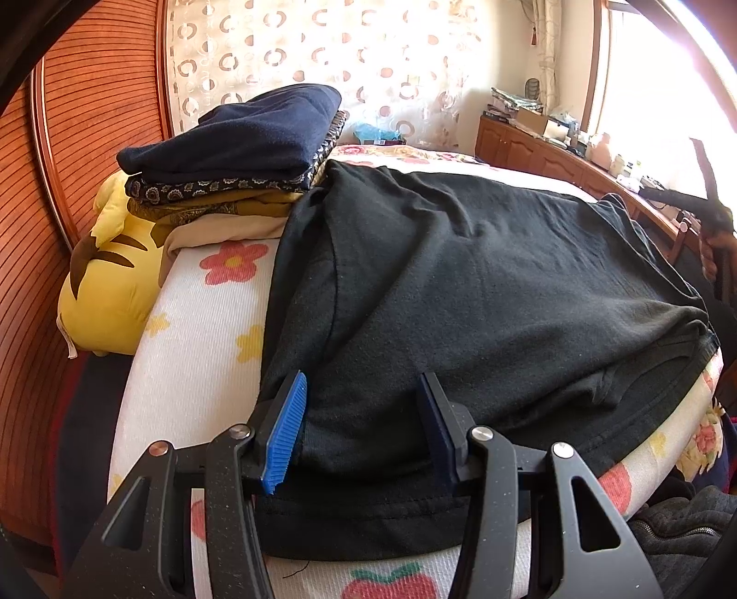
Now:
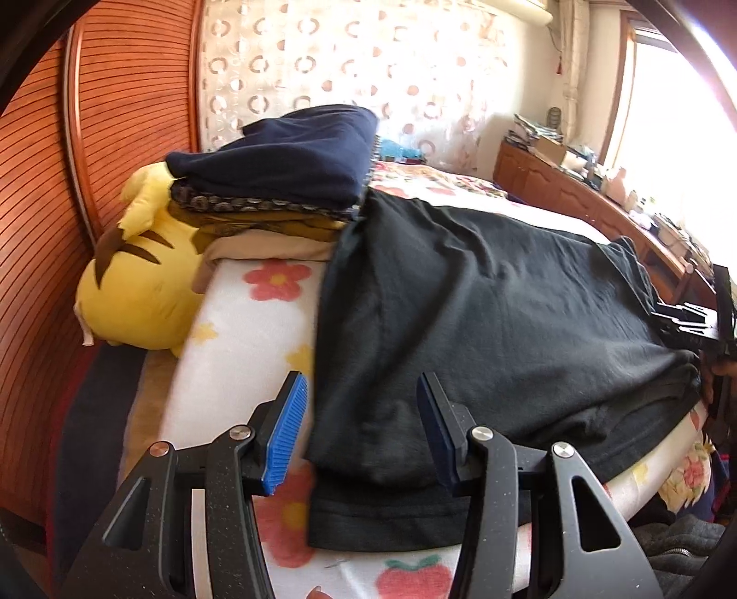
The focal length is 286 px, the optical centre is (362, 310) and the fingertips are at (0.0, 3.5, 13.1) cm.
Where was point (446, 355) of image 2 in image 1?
[413, 322]
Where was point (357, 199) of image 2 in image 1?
[308, 166]
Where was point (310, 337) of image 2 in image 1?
[262, 316]
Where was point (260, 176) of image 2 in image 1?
[206, 157]
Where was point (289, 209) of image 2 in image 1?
[239, 186]
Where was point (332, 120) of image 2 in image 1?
[286, 96]
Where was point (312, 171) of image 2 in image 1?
[257, 143]
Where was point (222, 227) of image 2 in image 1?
[177, 216]
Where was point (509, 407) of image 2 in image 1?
[494, 379]
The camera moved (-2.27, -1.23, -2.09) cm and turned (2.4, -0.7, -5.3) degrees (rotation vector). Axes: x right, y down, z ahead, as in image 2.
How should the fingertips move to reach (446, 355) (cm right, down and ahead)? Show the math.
Match in image 1: (413, 322)
Lens distortion: too large to triangulate
Depth ≈ 16.0 cm
Right of the camera ≈ 4.9 cm
Down from the camera ≈ 2.6 cm
Offset = (right, down, depth) − fingertips = (4.9, 2.6, 16.0) − (0.0, 3.5, 13.1) = (4.9, -0.9, 2.9) cm
Between the fingers? no
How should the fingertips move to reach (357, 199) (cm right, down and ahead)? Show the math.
Match in image 1: (308, 166)
Lens distortion: too large to triangulate
Depth ≈ 19.4 cm
Right of the camera ≈ -0.4 cm
Down from the camera ≈ -8.0 cm
Offset = (right, down, depth) − fingertips = (-0.4, -8.0, 19.4) − (0.0, 3.5, 13.1) = (-0.4, -11.5, 6.3) cm
Between the fingers? no
